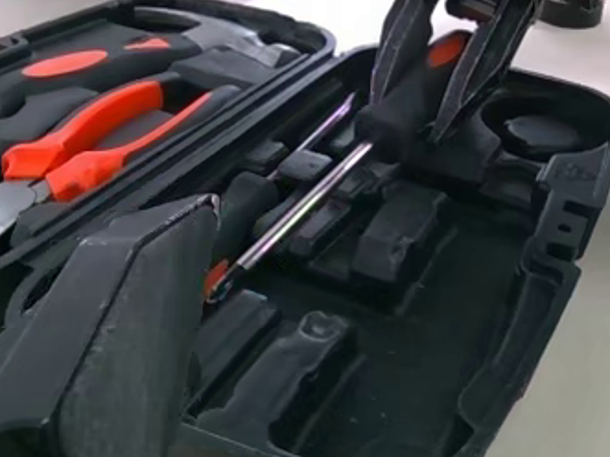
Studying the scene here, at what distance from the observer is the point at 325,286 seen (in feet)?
0.807

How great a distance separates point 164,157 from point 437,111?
0.351 feet

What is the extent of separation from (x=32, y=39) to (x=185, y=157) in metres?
0.150

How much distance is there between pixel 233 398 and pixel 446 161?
0.142m

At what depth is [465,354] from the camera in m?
0.215

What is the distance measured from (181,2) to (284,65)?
0.100 metres

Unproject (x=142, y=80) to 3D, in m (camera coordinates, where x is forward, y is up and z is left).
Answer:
(0.335, 0.067, 0.072)

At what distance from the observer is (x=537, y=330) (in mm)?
197

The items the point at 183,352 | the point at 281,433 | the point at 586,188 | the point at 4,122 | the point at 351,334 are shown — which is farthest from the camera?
the point at 4,122

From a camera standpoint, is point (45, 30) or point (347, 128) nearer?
point (347, 128)

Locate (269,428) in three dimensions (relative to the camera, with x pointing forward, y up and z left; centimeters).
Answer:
(18.1, -4.8, 0.8)

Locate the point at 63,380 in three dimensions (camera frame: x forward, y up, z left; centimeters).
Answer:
(6.5, -1.3, 2.0)

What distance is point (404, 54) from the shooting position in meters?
0.291

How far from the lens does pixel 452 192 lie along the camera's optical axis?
286 millimetres

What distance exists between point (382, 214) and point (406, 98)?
5.8cm

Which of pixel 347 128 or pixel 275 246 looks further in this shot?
pixel 347 128

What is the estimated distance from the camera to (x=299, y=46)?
1.285 feet

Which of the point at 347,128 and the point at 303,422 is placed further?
the point at 347,128

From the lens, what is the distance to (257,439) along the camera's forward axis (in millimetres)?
177

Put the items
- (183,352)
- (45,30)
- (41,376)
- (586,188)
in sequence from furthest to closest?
1. (45,30)
2. (586,188)
3. (183,352)
4. (41,376)

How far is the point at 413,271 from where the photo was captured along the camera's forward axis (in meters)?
0.245

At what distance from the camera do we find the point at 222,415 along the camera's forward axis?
7.20 inches

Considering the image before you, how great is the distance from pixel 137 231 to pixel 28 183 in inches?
7.99
